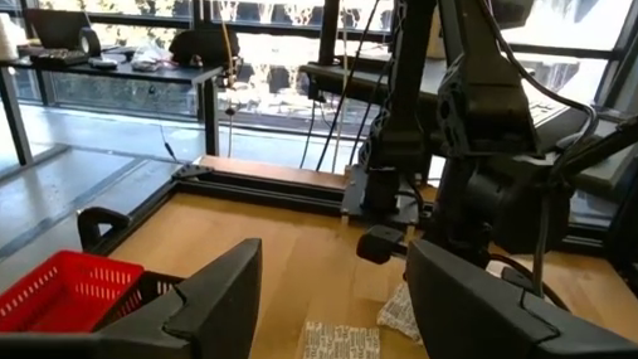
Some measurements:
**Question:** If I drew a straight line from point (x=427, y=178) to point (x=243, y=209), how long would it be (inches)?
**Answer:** 18.8 inches

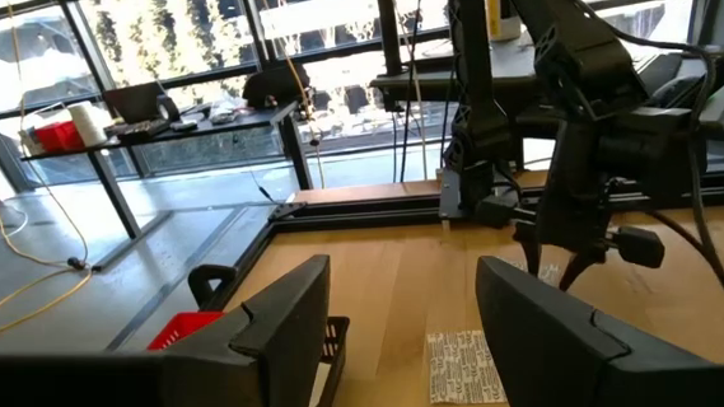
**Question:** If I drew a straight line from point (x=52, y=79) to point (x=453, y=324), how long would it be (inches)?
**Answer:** 169.1 inches

